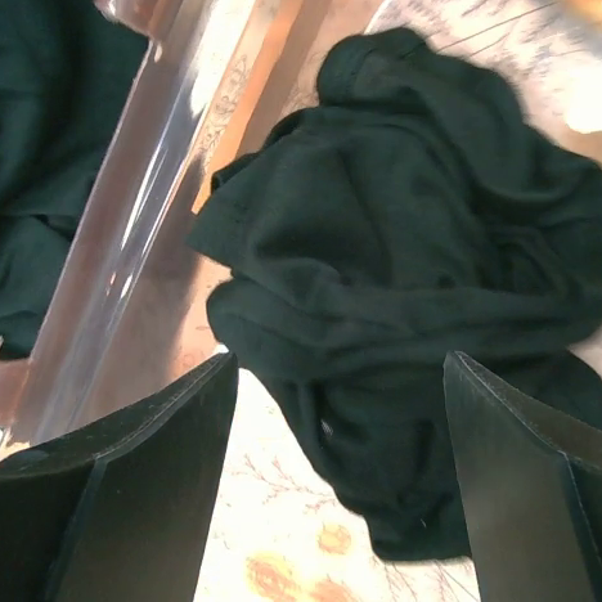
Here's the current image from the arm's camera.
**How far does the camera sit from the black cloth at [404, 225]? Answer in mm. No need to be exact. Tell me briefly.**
Its depth is about 172 millimeters.

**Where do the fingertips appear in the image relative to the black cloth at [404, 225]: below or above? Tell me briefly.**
The fingertips appear below the black cloth at [404, 225] in the image.

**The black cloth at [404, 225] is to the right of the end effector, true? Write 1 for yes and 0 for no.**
1

